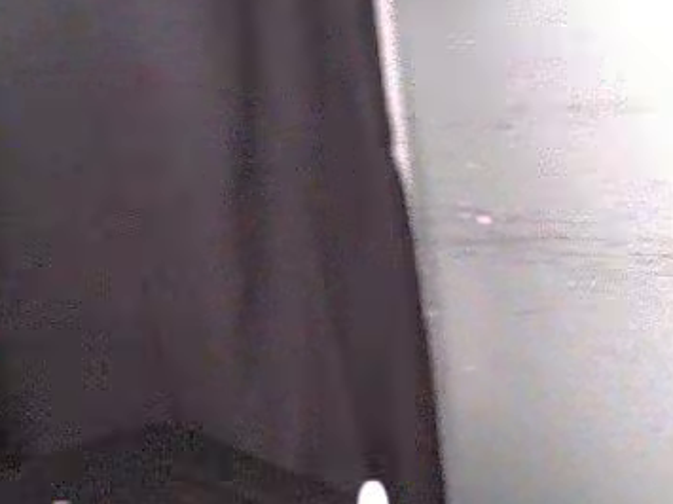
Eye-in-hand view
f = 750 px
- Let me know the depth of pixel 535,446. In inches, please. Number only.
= 32.7
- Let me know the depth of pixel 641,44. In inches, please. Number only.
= 26.2
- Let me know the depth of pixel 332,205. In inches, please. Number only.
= 33.9
